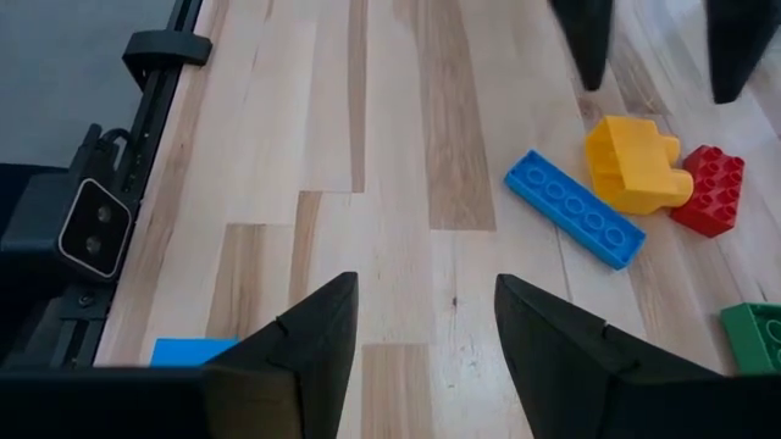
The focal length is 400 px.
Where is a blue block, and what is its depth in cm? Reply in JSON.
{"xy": [601, 229], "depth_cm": 26.5}
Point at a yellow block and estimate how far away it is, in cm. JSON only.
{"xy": [632, 154], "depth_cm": 27.2}
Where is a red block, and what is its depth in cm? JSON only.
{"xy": [705, 214], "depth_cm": 27.0}
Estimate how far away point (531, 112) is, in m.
0.322
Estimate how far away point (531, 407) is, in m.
0.084
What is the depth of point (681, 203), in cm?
27.3
